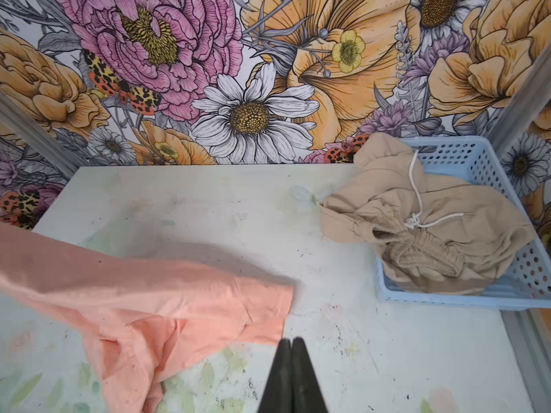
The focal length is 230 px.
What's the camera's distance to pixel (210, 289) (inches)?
Approx. 14.5 inches
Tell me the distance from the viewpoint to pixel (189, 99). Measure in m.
Approx. 0.566 metres
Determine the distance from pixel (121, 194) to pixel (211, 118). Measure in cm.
Approx. 34.3 centimetres
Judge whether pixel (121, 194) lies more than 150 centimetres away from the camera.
No
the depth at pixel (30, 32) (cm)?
Approx. 51.4 centimetres
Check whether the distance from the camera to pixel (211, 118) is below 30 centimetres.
No
